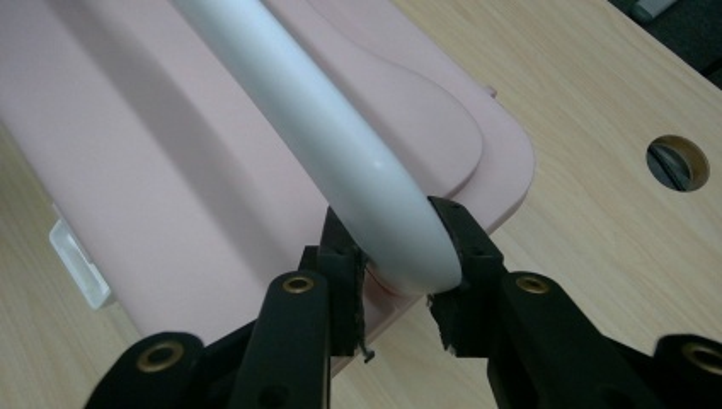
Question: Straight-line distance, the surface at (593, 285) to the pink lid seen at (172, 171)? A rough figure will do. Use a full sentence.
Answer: The distance separating the surface at (593, 285) and the pink lid seen at (172, 171) is roughly 28 cm.

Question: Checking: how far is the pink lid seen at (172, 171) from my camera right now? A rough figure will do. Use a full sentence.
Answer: In camera coordinates, the pink lid seen at (172, 171) has a depth of 14 cm.

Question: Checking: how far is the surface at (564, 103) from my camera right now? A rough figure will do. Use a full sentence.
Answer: The surface at (564, 103) lies at roughly 31 cm from the camera.

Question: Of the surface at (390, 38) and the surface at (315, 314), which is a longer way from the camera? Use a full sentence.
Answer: Of the surface at (390, 38) and the surface at (315, 314), the one sitting further away is the surface at (390, 38).

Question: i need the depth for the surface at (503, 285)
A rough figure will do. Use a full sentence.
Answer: Measured from the camera, the surface at (503, 285) is 7 cm away.

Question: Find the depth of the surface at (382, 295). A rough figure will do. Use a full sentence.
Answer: From the viewpoint of this photo, the surface at (382, 295) is 11 cm away.

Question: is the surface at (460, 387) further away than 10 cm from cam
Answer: yep

